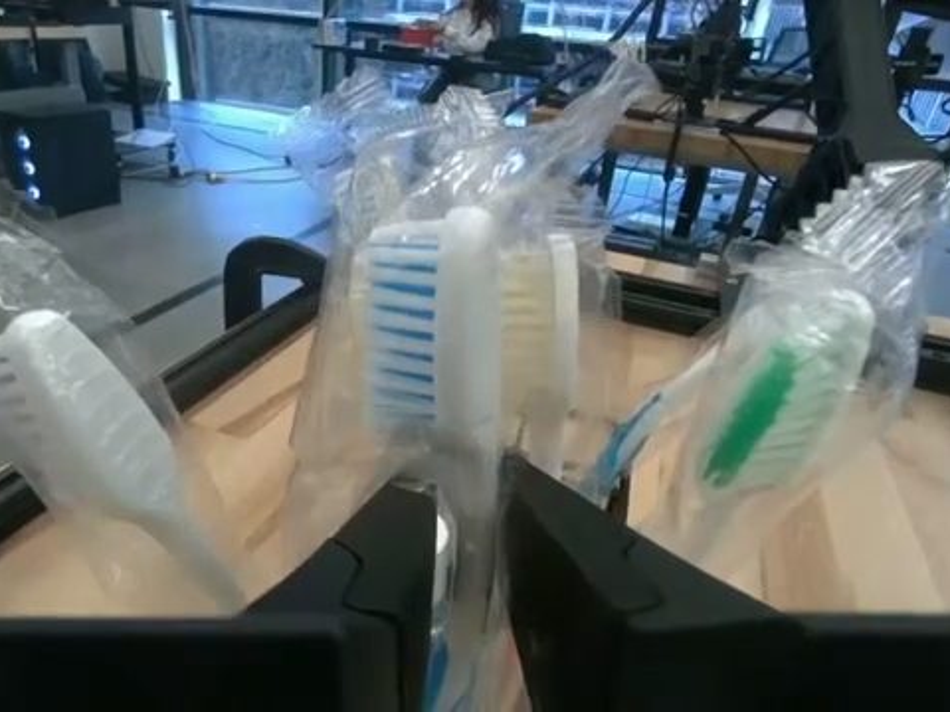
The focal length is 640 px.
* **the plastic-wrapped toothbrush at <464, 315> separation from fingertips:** 32 millimetres
